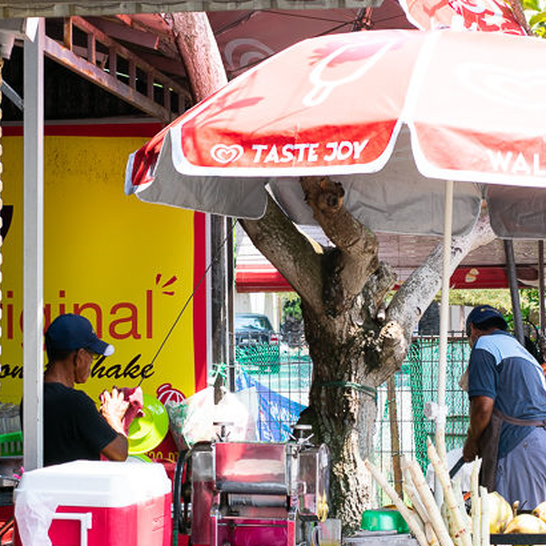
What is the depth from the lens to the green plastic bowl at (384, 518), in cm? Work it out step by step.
Edges: (360, 525), (408, 528)
Actual size across the view ≈ 20.2 cm
Apparent size = √((408 - 360)² + (528 - 525)²) = 48 px
Focal length ≈ 1280 px
Distance from the camera = focal length × actual size / apparent size = 1280 × 20.2 / 48 = 538.7 cm
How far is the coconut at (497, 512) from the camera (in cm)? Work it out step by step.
Edges: (495, 492), (502, 532)
Actual size across the view ≈ 18.6 cm
Apparent size = √((502 - 495)² + (532 - 492)²) = 41 px
Distance from the camera = focal length × actual size / apparent size = 1280 × 18.6 / 41 = 580.7 cm
